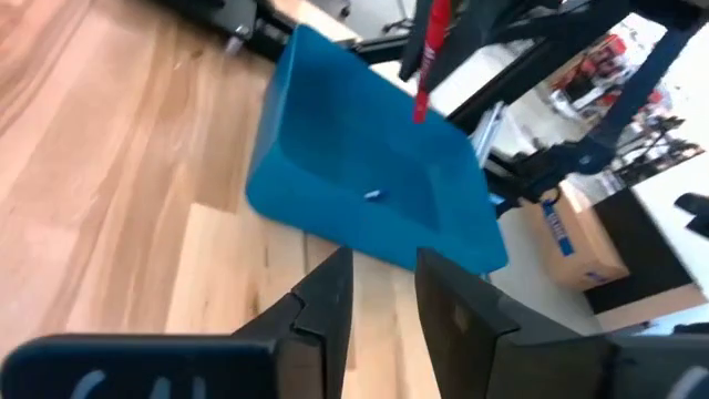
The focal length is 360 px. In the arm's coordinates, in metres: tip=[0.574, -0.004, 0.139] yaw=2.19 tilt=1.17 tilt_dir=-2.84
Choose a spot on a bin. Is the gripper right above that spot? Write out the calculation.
Bin: at (331, 166)
Going straight down, the gripper lands at: (219, 379)
Error right in the image ≈ 0.060 m
Error up in the image ≈ 0.207 m
Image right, in the arm's axes = (cos(yaw), sin(yaw)) = (cos(2.19), sin(2.19)) = (-0.580, 0.814)
Image up, in the arm's axes = (-sin(yaw), cos(yaw)) = (-0.814, -0.580)
Move = error right × image right + error up × image up = 0.060 × (-0.580, 0.814) + 0.207 × (-0.814, -0.580) = (-0.203, -0.071) m
Target = tip + move = (0.574, -0.004) + (-0.203, -0.071) = (0.371, -0.075) m
Distance to move = √((-0.203)² + (-0.071)²) = 0.215 m
Lined up (within 0.02 m)? 0.215 ≥ 0.02, so no
